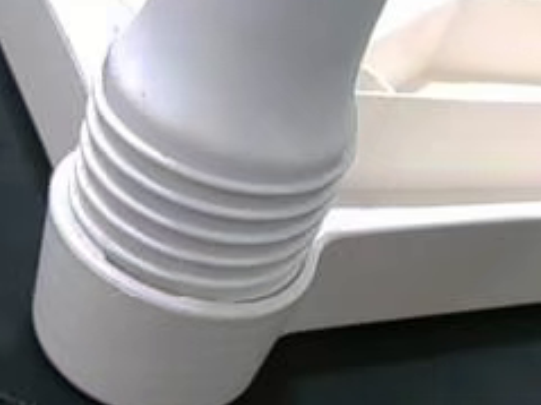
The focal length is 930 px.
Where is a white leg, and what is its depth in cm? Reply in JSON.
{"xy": [193, 191], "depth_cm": 14.7}
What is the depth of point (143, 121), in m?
0.144
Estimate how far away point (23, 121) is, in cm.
23.4
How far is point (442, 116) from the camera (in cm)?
23.7
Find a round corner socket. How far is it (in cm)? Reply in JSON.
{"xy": [152, 354], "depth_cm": 17.0}
